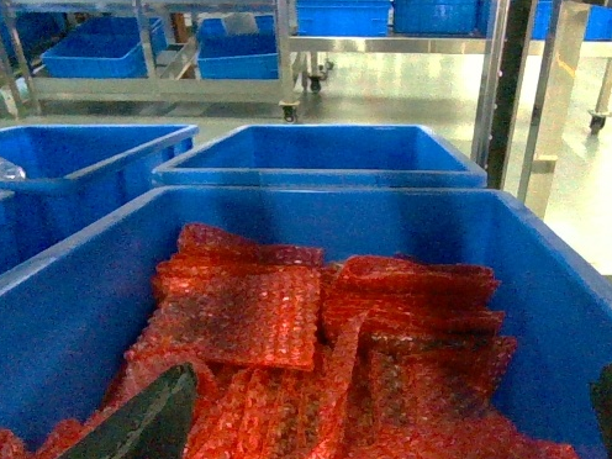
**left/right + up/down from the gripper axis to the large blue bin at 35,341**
Left by 0.193 meters, down by 0.112 meters.

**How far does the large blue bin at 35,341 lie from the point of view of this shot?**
0.286 meters.

